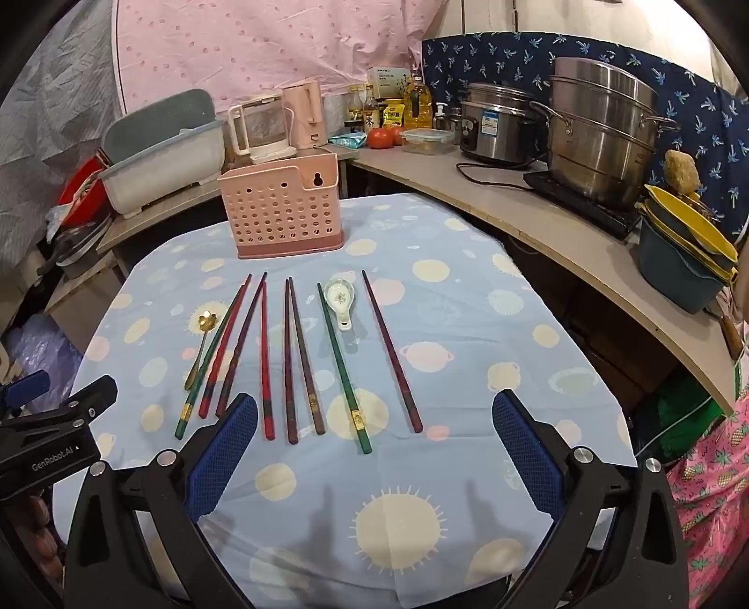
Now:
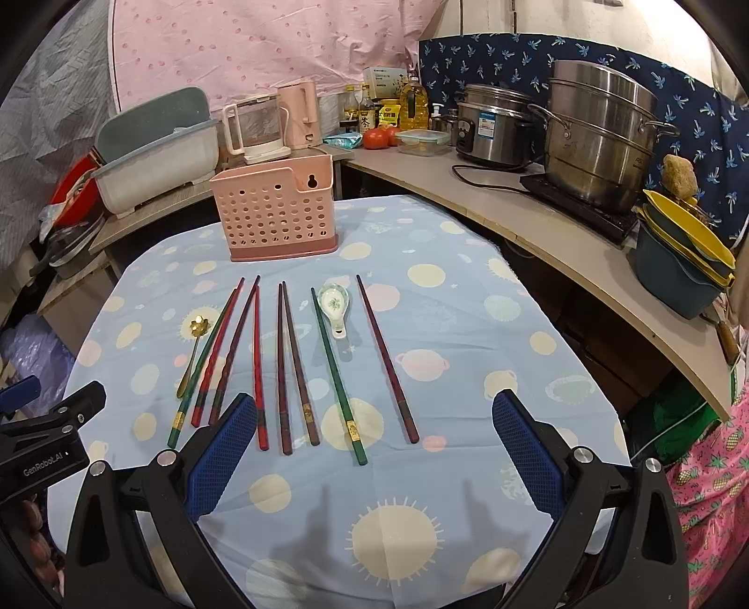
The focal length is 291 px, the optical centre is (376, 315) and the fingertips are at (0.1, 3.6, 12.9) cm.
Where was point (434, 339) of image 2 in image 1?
[439, 332]
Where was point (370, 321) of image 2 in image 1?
[375, 315]
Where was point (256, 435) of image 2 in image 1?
[262, 426]
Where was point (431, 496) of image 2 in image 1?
[434, 487]
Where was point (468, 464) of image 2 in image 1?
[471, 455]
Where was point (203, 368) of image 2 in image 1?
[211, 361]
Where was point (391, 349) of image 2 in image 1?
[395, 341]
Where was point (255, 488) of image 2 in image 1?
[261, 477]
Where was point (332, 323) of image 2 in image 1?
[338, 316]
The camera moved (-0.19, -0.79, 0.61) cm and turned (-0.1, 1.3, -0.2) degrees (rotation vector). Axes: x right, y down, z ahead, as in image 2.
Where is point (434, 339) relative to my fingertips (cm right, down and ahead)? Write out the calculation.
Same point in image 1: (439, 332)
Lens distortion: small
Corrected for the turn = (439, 332) rotated by (0.1, -1.3, 0.2) degrees = (432, 332)
Parallax in y = 332 − 339 = -7 px, too small to triangulate
Depth ≈ 31.3 cm
Right of the camera = (x − centre x) × depth / focal length = (434 − 376) × 31.3 / 291 = 6.2 cm
Down from the camera = (y − centre y) × depth / focal length = (339 − 315) × 31.3 / 291 = 2.6 cm
Offset = (right, down, depth) − fingertips = (6.2, 2.6, 31.3) − (0.1, 3.6, 12.9) = (6.1, -1.0, 18.4) cm
Would the fingertips close on that exact spot? no
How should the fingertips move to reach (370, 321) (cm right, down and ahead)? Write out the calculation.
Same point in image 1: (375, 315)
Lens distortion: small
Corrected for the turn = (375, 315) rotated by (0.1, -1.3, 0.2) degrees = (368, 314)
Parallax in y = 314 − 321 = -7 px, too small to triangulate
Depth ≈ 33.6 cm
Right of the camera = (x − centre x) × depth / focal length = (370 − 376) × 33.6 / 291 = -0.7 cm
Down from the camera = (y − centre y) × depth / focal length = (321 − 315) × 33.6 / 291 = 0.7 cm
Offset = (right, down, depth) − fingertips = (-0.7, 0.7, 33.6) − (0.1, 3.6, 12.9) = (-0.8, -2.9, 20.7) cm
Would the fingertips close on that exact spot? no
